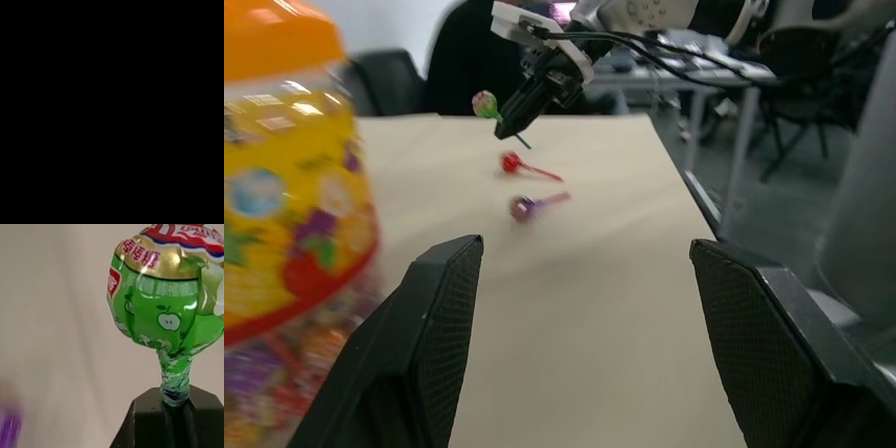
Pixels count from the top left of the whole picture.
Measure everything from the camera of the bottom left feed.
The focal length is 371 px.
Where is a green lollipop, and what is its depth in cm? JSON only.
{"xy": [178, 299], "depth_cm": 7.2}
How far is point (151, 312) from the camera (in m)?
0.073
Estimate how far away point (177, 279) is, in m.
0.072
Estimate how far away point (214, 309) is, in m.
0.074
